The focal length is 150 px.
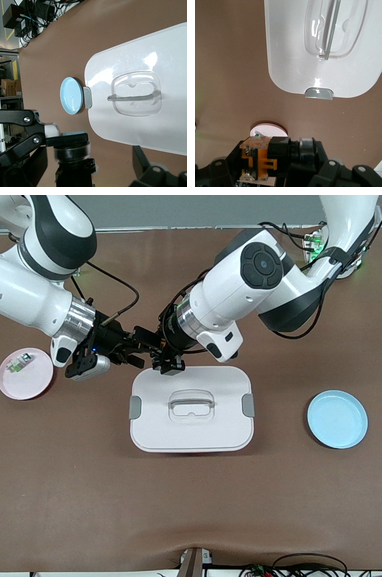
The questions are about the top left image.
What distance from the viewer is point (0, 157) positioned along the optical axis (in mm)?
176

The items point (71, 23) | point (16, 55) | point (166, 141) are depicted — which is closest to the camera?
point (166, 141)

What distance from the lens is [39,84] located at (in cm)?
104.0

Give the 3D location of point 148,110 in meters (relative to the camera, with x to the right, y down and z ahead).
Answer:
(0.116, 0.035, 0.311)

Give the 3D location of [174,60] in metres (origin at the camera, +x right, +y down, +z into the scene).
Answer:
(0.146, -0.059, 0.264)

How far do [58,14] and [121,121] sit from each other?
0.703m

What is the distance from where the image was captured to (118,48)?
1.161 ft

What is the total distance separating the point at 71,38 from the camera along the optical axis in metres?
0.734

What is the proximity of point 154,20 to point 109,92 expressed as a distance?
25.5 centimetres

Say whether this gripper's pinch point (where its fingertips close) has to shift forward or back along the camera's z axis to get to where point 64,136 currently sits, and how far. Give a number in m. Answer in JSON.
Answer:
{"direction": "forward", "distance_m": 0.023}

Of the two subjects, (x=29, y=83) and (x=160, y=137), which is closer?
(x=160, y=137)

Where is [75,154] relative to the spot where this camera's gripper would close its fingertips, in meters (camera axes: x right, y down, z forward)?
(-0.017, 0.012, 0.016)

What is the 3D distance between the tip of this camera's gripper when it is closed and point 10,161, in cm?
9.5

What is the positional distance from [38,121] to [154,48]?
9.65 inches

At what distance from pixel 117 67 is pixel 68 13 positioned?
0.530 m

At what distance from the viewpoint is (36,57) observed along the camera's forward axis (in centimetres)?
104.8

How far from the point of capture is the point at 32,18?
0.964m

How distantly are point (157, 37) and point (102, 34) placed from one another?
0.339 m

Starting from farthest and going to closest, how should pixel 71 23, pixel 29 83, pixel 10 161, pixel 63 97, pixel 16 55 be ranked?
1. pixel 16 55
2. pixel 29 83
3. pixel 63 97
4. pixel 71 23
5. pixel 10 161

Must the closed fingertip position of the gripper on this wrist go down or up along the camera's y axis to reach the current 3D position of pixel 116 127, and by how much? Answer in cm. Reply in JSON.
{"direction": "down", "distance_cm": 2.6}

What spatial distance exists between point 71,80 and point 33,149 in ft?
1.843

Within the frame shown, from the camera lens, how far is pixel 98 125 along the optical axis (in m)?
0.427

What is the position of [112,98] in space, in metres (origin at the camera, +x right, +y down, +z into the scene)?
(0.045, 0.012, 0.352)

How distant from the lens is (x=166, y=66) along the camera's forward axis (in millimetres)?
276

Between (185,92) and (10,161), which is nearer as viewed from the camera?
(10,161)

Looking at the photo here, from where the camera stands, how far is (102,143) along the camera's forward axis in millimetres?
635
